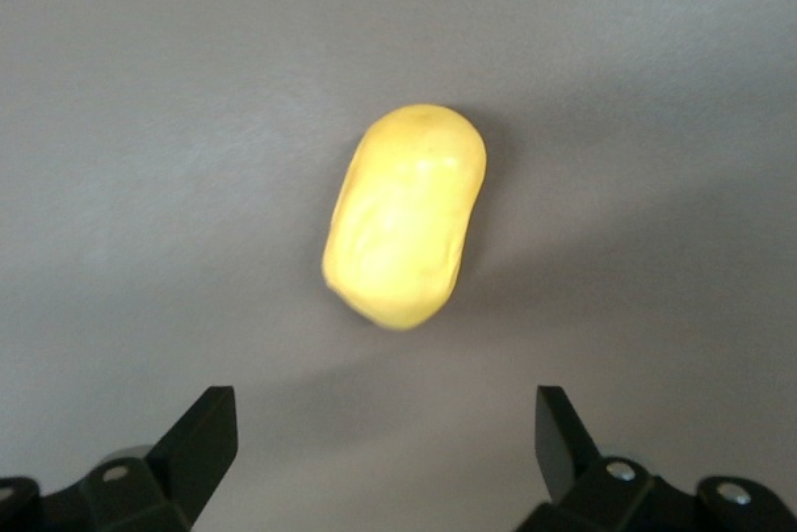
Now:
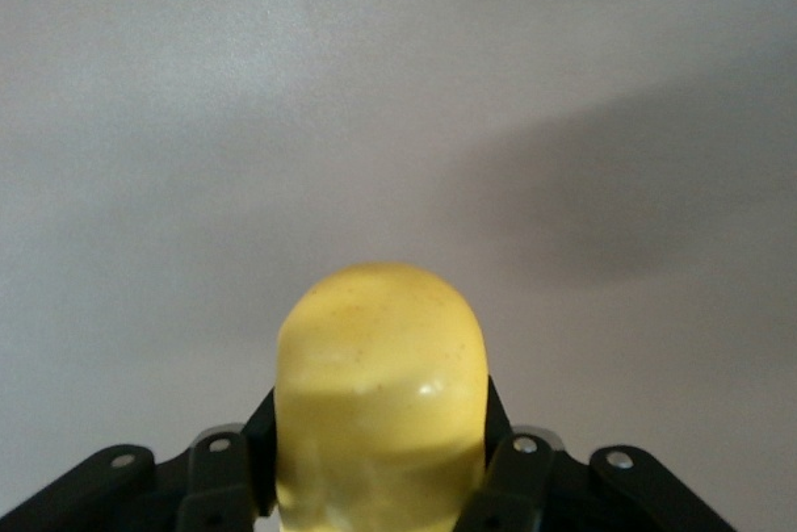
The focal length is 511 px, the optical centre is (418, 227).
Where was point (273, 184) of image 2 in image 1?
[235, 124]
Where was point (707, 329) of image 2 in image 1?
[746, 282]
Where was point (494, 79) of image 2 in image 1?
out of view
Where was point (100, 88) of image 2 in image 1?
[37, 14]
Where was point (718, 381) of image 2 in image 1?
[768, 352]
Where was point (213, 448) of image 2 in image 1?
on the gripper
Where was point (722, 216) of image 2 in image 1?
[746, 138]
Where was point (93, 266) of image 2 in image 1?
out of view
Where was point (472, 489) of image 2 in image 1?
moved
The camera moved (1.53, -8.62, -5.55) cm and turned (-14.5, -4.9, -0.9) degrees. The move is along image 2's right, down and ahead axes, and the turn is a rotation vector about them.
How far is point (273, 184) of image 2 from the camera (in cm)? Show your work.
Match in image 1: (235, 124)
Lens distortion: small
With the camera's turn undone = (235, 124) rotated by (14.5, 4.9, 0.9) degrees = (272, -19)
Shift in y = -19 - 184 = -203 px
Pixels from centre = -19 - 227 = -246 px
Depth = (focal length · move down - pixels from centre · move ahead) / shift = (511 · (-8.62) - (-246) · (-5.55)) / (-203) = (-4404.82 - 1365.3) / (-203) = -5770.12 / (-203) = 28.4 cm
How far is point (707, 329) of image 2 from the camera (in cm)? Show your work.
Match in image 1: (746, 282)
Lens distortion: small
With the camera's turn undone = (746, 282) rotated by (14.5, 4.9, 0.9) degrees = (813, 157)
Shift in y = 157 - 329 = -172 px
Pixels from centre = 157 - 227 = -70 px
Depth = (focal length · move down - pixels from centre · move ahead) / shift = (511 · (-8.62) - (-70) · (-5.55)) / (-172) = (-4404.82 - 388.5) / (-172) = -4793.32 / (-172) = 27.9 cm
